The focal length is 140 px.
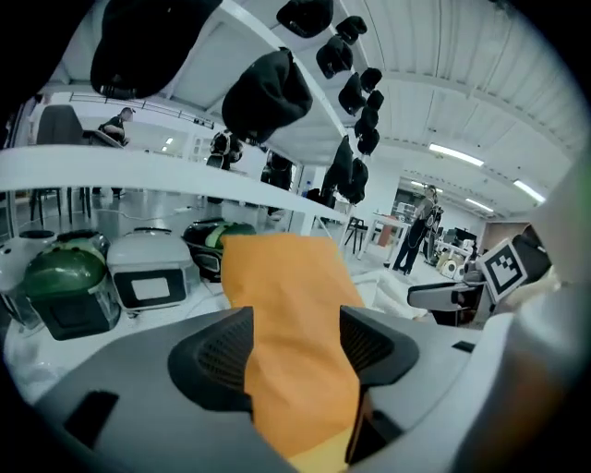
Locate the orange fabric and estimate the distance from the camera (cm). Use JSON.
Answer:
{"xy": [286, 304], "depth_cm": 23.6}

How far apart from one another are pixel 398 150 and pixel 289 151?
3.665 m

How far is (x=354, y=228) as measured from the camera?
8.109 feet

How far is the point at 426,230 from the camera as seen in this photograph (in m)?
1.678

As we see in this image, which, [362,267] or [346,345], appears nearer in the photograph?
[346,345]

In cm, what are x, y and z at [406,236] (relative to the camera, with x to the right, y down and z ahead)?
(172.0, -4.2, 188.4)

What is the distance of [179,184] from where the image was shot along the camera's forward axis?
179mm

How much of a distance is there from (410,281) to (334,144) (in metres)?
2.031

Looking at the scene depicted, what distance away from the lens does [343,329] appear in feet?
0.272

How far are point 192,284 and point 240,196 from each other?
0.399m

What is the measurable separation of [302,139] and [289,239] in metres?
0.716

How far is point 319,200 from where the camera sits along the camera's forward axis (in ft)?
3.677

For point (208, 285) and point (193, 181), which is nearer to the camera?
point (193, 181)

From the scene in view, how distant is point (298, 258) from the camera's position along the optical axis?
0.342 m

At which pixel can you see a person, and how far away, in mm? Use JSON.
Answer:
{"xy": [421, 224], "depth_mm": 1710}

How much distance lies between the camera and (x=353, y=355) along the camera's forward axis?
69 mm

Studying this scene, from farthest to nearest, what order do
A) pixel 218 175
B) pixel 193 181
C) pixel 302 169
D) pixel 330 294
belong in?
pixel 302 169
pixel 330 294
pixel 218 175
pixel 193 181

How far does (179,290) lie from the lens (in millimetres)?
385

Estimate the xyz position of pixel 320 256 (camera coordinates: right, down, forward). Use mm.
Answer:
(65, 50, 388)
